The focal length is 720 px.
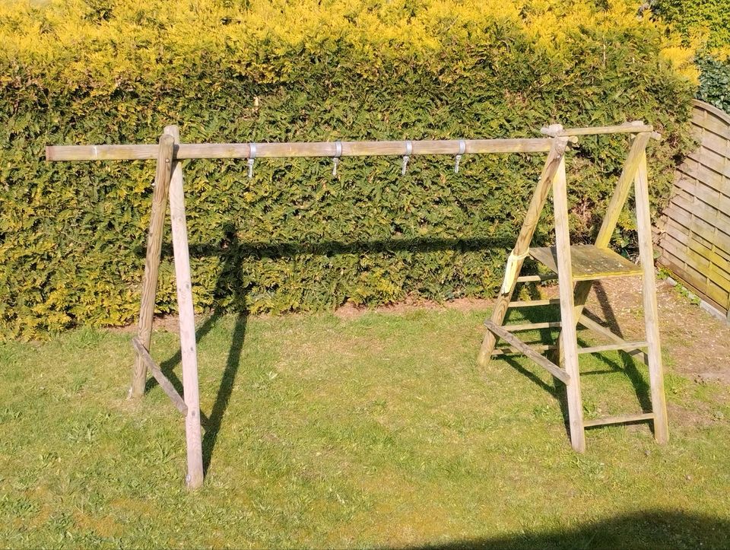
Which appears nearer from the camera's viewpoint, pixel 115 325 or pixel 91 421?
pixel 91 421

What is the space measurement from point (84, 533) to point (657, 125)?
21.1 feet

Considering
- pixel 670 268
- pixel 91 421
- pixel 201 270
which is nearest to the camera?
pixel 91 421

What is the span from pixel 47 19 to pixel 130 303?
2665 millimetres

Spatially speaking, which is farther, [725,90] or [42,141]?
[725,90]

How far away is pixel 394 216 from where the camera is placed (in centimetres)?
704

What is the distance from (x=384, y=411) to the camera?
5648 mm

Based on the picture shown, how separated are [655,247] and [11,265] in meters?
6.71

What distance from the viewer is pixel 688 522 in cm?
445

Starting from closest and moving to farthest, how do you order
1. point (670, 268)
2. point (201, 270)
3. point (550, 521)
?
point (550, 521) < point (201, 270) < point (670, 268)

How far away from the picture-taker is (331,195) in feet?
22.4

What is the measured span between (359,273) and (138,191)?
2.27m

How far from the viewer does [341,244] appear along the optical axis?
7.04 metres

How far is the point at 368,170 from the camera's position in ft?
22.4

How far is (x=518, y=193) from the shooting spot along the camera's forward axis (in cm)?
722

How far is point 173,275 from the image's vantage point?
6691mm

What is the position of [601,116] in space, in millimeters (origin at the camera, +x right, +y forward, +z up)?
(2342, 7160, 1577)

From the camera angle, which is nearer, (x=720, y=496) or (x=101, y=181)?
(x=720, y=496)

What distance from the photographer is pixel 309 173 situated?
6688 mm

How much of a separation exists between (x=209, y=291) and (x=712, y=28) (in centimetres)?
727

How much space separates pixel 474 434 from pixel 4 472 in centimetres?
324

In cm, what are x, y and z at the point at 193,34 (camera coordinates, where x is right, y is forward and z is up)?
(-147, 618, 206)

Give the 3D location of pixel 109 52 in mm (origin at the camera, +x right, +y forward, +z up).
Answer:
(-2113, 5961, 1834)
